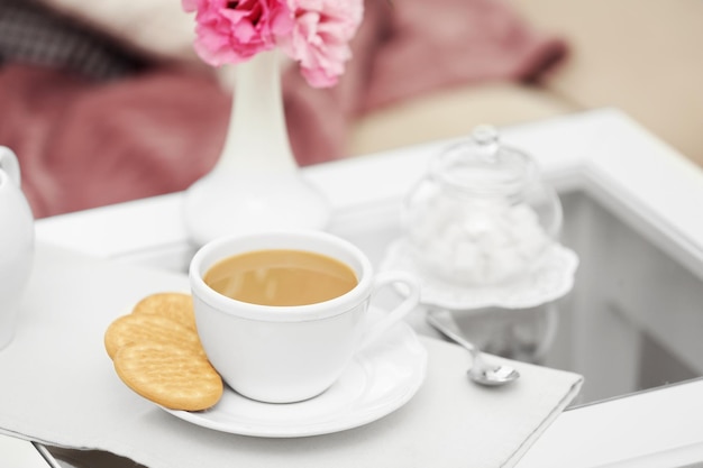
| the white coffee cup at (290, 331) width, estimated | 89 millimetres |
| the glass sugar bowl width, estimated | 97 millimetres |
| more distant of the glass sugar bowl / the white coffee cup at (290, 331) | The glass sugar bowl |
